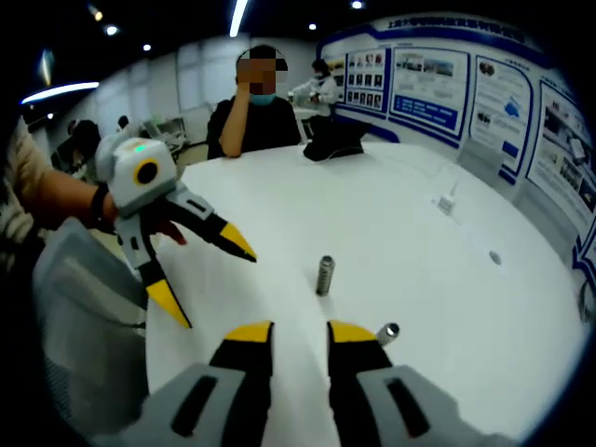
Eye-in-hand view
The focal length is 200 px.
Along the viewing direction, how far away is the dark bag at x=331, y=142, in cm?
I'd estimate 54.5 cm.
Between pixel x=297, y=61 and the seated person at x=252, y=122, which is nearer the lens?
The seated person at x=252, y=122, I think.
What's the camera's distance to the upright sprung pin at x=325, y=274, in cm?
Its depth is about 19.6 cm.
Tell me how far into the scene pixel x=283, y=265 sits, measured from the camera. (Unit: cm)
Depth: 25.4 cm.
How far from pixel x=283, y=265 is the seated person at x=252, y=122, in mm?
~611 mm
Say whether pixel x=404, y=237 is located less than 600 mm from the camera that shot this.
Yes
